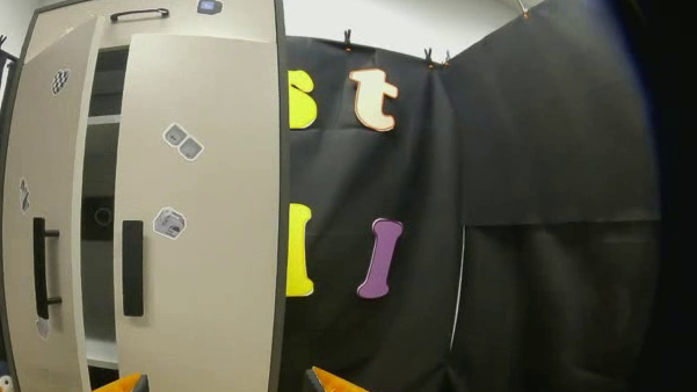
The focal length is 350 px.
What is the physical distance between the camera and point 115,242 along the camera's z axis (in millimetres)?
423

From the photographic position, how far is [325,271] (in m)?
1.06

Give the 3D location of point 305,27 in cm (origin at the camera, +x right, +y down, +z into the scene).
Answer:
(-8.3, -73.4, 117.6)

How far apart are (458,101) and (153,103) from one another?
109.5 centimetres

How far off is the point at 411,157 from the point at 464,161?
0.22 m

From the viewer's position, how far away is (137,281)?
42.6 cm

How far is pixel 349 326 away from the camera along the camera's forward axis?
1073 mm

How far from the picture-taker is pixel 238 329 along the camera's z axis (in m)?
0.48

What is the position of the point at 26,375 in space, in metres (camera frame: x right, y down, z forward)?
(-0.545, 0.352, 0.335)

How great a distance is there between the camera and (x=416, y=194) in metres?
1.20

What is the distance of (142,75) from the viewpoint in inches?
18.60

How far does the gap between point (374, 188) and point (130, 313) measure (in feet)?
2.82

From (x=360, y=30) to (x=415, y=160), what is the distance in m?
0.61

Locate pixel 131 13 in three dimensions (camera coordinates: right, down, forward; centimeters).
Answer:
(-34.6, -43.0, 48.4)

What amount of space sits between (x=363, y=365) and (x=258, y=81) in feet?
3.39

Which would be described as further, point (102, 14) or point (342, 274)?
point (342, 274)

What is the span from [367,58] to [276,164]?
88.9 cm

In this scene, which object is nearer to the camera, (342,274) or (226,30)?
(226,30)

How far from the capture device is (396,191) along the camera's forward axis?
1.17 metres

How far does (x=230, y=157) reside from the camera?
50.3 centimetres

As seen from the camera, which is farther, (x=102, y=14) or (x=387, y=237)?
(x=387, y=237)
